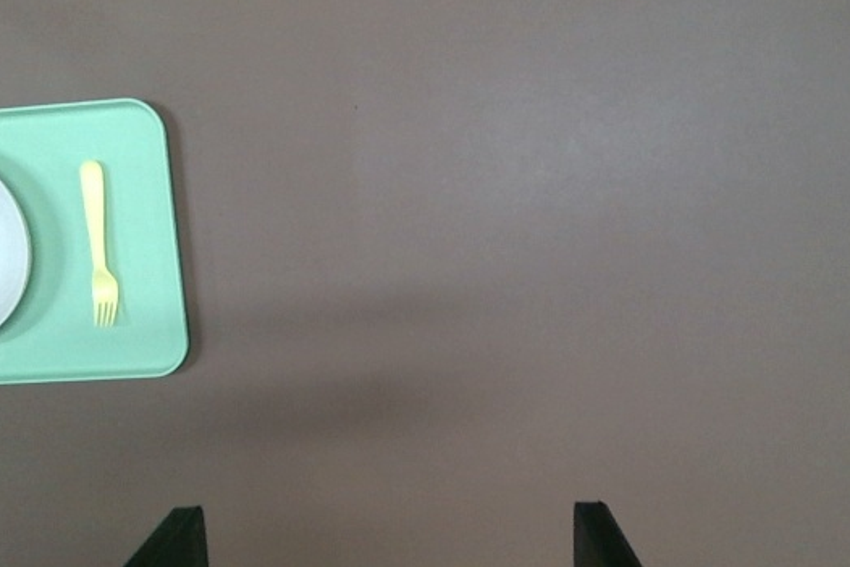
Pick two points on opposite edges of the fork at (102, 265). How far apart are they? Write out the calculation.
Physical size ≈ 16.0 cm
Opposite edges: (92, 160), (108, 326)
Size in the image = √((108 - 92)² + (326 - 160)²) = 167 px
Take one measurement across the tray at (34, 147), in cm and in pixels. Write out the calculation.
Physical size ≈ 26.6 cm
Opposite edges: (38, 107), (50, 380)
Size in the image = √((50 - 38)² + (380 - 107)²) = 273 px
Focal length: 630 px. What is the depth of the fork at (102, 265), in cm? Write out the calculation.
Depth = focal length · physical size / size in the image = 630 · 16.0 / 167 = 60.4 cm
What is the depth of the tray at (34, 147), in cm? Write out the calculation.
Depth = focal length · physical size / size in the image = 630 · 26.6 / 273 = 61.4 cm
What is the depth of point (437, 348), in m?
0.592
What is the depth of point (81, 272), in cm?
60.7
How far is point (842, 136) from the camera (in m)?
0.542
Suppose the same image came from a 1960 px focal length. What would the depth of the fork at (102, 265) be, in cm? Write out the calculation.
Depth = focal length · physical size / size in the image = 1960 · 16.0 / 167 = 187.8 cm
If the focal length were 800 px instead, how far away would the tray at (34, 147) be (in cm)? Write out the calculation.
Depth = focal length · physical size / size in the image = 800 · 26.6 / 273 = 77.9 cm
